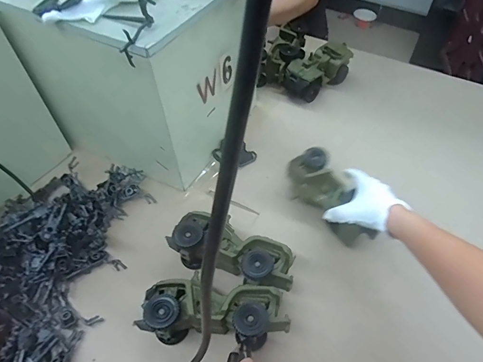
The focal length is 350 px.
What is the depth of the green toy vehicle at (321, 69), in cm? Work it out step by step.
Endpoints: (285, 91), (351, 50)
Actual span ≈ 18.8 cm
Span in pixels = √((351 − 285)² + (91 − 50)²) = 78 px
Distance = focal length × actual span ÷ span in pixels = 350 × 18.8 ÷ 78 = 84.4 cm
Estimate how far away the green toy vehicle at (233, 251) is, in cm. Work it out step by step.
Endpoints: (166, 236), (290, 269)
Actual span ≈ 19.6 cm
Span in pixels = √((290 − 166)² + (269 − 236)²) = 128 px
Distance = focal length × actual span ÷ span in pixels = 350 × 19.6 ÷ 128 = 53.6 cm
